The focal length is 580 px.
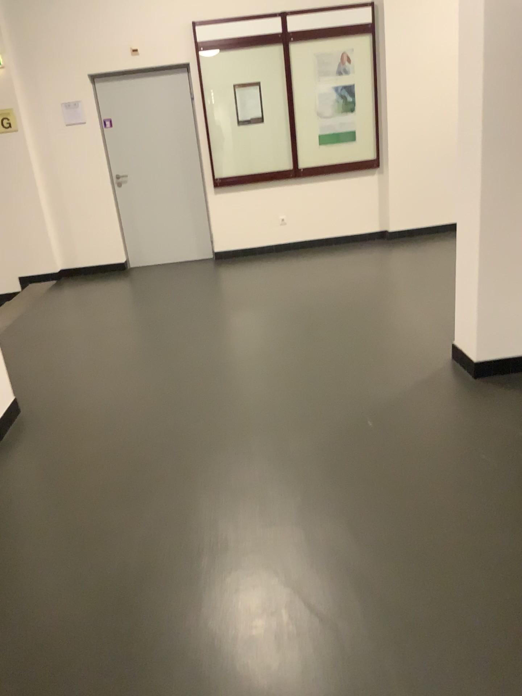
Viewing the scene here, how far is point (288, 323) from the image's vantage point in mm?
4199

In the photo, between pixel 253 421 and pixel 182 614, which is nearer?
pixel 182 614

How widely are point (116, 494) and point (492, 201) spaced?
2144 millimetres

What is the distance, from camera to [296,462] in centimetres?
251

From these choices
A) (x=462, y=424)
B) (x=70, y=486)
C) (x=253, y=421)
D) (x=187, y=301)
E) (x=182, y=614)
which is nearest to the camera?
(x=182, y=614)

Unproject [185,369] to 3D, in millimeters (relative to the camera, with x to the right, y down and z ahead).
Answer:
(-466, 183, 3609)

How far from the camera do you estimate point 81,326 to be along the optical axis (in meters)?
4.67

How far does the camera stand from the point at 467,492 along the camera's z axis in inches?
86.0

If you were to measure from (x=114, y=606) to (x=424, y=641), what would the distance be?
939 mm

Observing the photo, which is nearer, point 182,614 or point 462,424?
point 182,614

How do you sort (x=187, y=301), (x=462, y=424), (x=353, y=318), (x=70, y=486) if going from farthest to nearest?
1. (x=187, y=301)
2. (x=353, y=318)
3. (x=462, y=424)
4. (x=70, y=486)

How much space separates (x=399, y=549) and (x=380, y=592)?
209 mm

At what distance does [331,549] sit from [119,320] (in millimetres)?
3171

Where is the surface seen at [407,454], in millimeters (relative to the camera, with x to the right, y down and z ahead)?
(633, 486, 2477)

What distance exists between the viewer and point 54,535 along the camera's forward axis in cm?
220

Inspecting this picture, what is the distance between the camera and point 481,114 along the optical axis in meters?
2.62

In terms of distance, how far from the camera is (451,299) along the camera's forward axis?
14.4ft

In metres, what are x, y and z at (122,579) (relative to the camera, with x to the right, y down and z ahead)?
(-0.46, 0.80, 1.94)

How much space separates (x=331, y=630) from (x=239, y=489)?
79cm

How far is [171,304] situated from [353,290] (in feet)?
5.07

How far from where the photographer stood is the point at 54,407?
327cm

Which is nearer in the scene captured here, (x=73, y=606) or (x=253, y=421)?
(x=73, y=606)

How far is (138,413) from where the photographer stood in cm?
311
